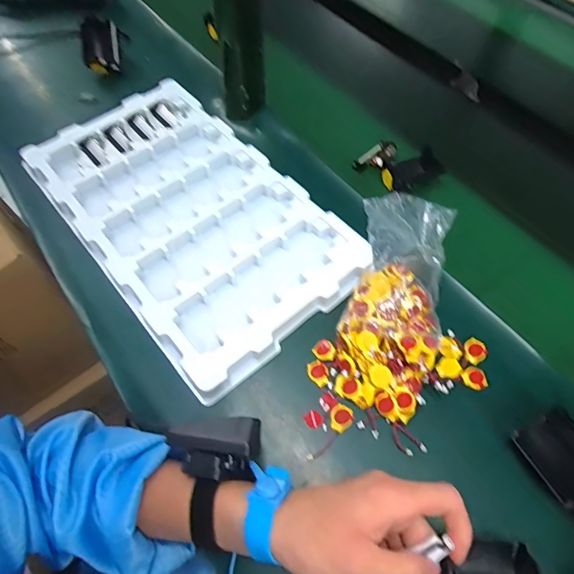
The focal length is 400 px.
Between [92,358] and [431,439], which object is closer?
[431,439]

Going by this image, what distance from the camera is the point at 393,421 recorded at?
366mm

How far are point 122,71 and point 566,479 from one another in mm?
773

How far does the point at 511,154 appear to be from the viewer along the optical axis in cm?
67.7

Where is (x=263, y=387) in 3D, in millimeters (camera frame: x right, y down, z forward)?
(-23, 100, 392)

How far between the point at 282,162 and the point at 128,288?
0.261 metres

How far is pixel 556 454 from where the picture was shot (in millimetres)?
334

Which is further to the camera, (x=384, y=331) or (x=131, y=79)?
(x=131, y=79)

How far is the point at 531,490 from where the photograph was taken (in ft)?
1.122

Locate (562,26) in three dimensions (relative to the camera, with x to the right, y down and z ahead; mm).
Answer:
(513, -485, 755)

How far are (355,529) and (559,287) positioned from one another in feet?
1.360

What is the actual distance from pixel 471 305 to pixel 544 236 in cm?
38.4

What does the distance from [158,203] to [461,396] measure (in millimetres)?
406

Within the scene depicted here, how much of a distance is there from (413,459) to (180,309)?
0.273 metres

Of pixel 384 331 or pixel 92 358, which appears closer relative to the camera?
pixel 384 331

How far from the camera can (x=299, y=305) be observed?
1.364 ft

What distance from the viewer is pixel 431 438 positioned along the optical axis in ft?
1.202

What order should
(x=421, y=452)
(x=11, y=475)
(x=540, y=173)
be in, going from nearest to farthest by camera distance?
(x=11, y=475), (x=421, y=452), (x=540, y=173)

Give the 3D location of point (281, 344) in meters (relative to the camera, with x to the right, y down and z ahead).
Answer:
(-0.006, 0.061, 0.415)

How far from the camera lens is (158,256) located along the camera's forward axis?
1.506 ft

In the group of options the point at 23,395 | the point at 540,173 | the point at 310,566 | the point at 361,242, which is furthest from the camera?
the point at 540,173

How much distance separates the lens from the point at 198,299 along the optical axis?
0.435m

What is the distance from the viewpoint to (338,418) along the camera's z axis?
14.73 inches
